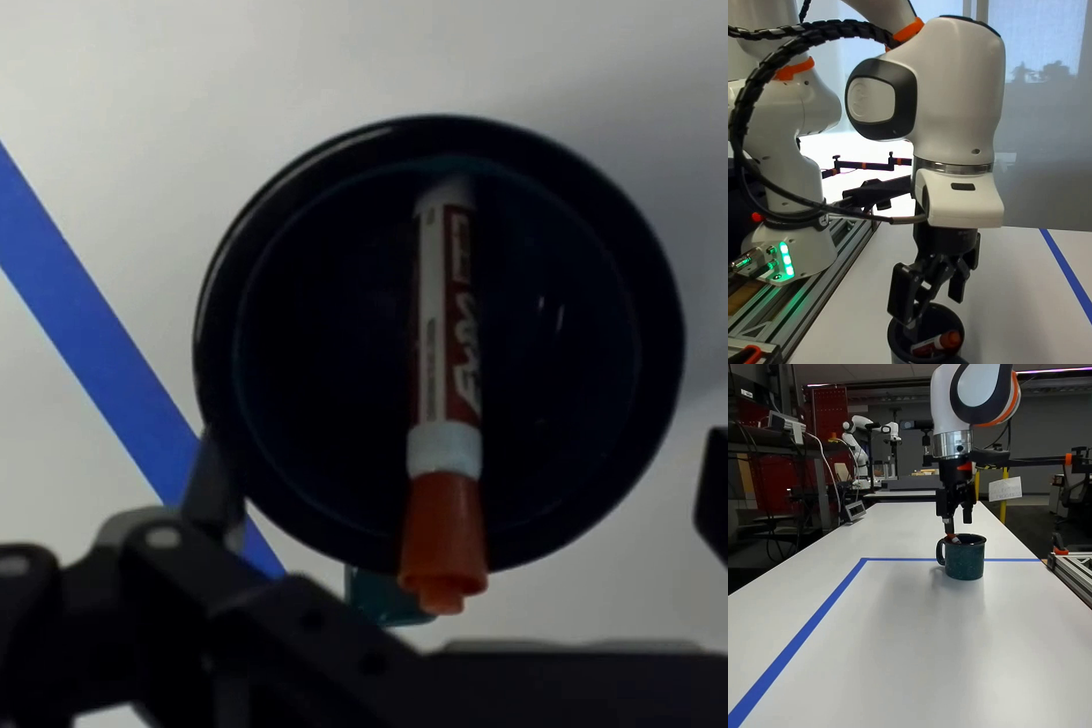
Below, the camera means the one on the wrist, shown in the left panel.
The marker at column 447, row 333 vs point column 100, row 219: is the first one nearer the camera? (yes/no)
Yes.
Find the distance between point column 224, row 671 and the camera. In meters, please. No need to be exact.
0.09 m.
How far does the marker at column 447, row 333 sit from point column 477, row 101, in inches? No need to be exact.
3 in.
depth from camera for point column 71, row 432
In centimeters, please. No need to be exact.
28 cm.
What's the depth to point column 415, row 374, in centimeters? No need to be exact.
20 cm.
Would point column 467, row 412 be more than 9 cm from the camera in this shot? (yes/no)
Yes.
